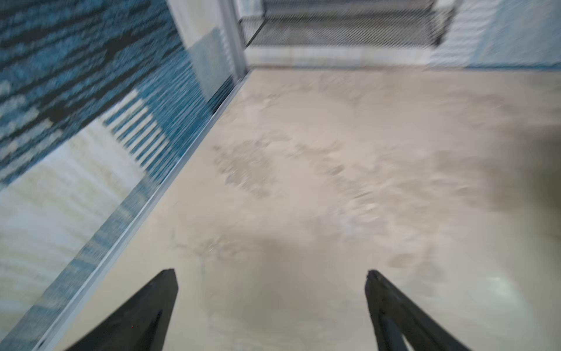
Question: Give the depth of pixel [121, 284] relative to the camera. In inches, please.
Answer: Approximately 8.8 inches

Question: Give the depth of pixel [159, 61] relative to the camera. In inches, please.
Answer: Approximately 13.3 inches

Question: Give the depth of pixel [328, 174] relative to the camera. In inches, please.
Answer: Approximately 10.8 inches

